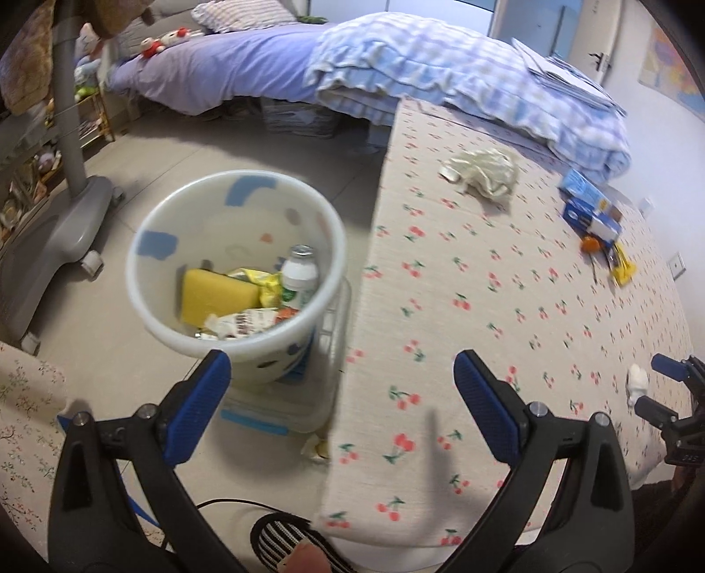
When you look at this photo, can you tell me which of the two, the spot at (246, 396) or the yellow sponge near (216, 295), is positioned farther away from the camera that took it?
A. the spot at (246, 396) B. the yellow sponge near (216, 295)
A
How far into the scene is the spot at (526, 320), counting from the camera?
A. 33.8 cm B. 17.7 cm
B
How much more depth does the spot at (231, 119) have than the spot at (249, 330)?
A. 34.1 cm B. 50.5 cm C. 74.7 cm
C
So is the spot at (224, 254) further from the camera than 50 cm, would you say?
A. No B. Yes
A
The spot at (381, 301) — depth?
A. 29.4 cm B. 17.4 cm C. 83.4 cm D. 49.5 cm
B
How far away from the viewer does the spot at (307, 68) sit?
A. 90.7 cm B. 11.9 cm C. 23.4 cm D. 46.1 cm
D
